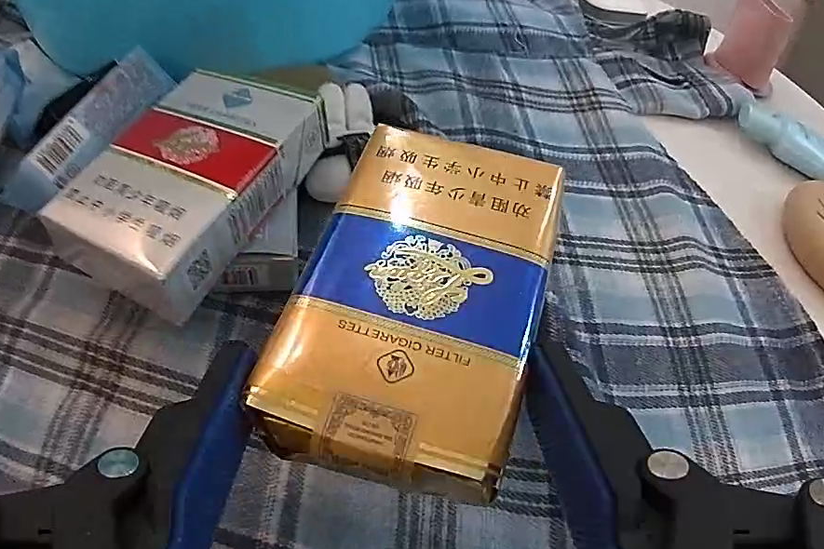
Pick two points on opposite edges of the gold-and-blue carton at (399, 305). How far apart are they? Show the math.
Actual size ≈ 5.0 cm
Opposite edges: (301, 279), (532, 341)
Size in pixels = √((532 − 301)² + (341 − 279)²) = 239 px
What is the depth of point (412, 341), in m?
0.111
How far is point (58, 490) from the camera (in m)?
0.064
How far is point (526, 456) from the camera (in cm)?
15.0
